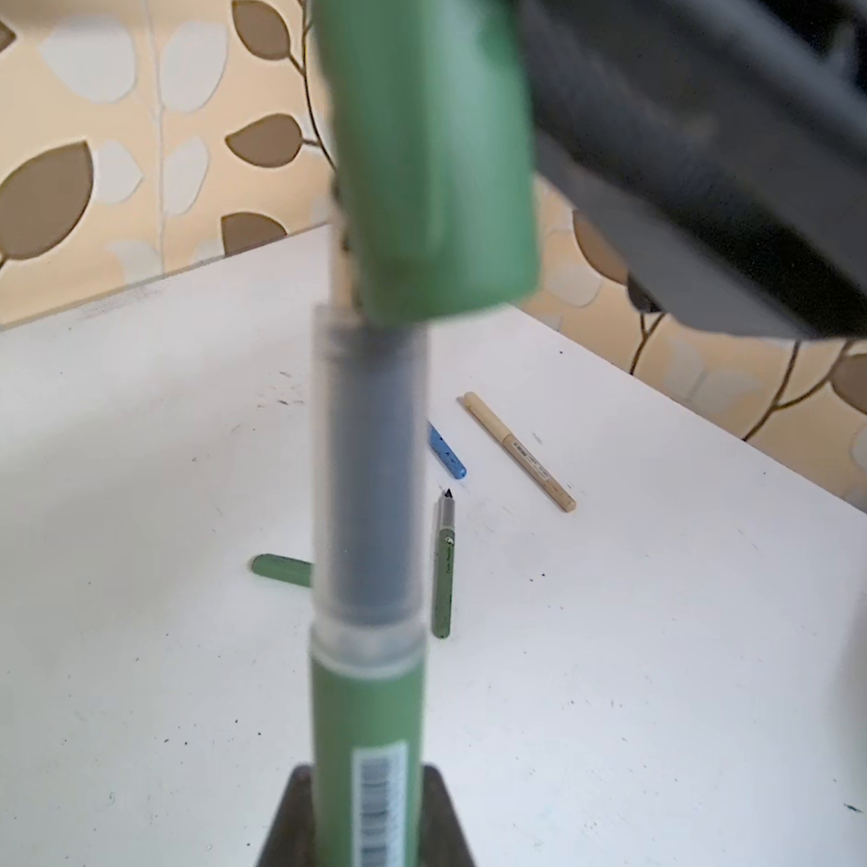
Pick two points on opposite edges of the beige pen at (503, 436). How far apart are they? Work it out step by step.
Actual span ≈ 13.8 cm
Edges: (464, 394), (573, 511)
Span in the image = sqrt((573 - 464)^2 + (511 - 394)^2) = 160 px
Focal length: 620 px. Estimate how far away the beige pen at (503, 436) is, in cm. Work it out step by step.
Distance = focal length * actual span / span in the image = 620 * 13.8 / 160 = 53.5 cm
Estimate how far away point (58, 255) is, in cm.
57.9
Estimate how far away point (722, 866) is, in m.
0.326
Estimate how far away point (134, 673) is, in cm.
35.0
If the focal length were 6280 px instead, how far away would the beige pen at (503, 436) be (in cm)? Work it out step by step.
Distance = focal length * actual span / span in the image = 6280 * 13.8 / 160 = 541.6 cm
